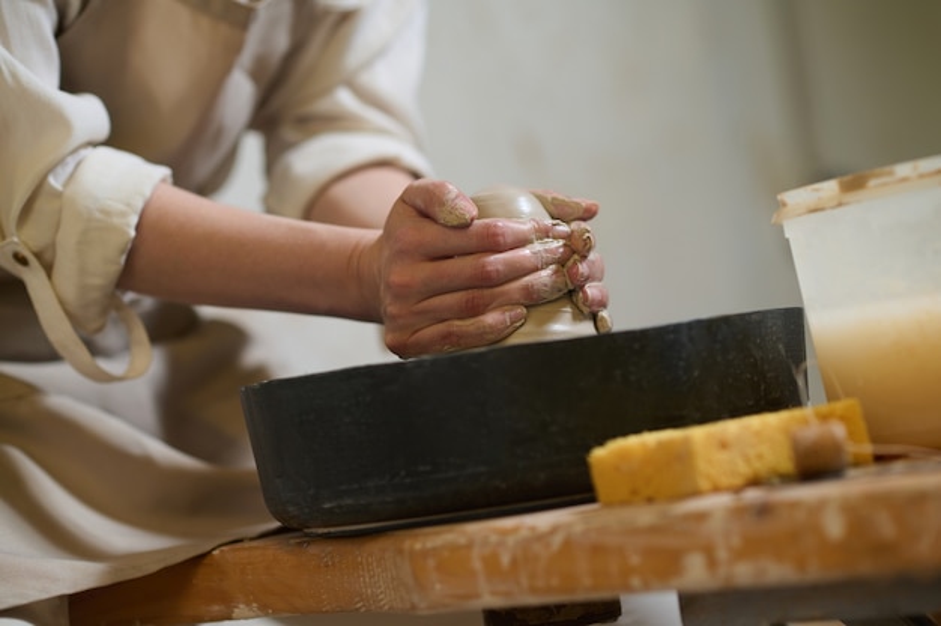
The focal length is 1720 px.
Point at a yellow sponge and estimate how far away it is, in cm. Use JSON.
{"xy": [714, 453], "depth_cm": 89.3}
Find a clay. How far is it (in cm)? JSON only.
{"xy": [547, 312], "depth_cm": 110.0}
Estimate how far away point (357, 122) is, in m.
1.604
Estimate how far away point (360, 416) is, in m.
0.979
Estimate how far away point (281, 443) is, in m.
1.016
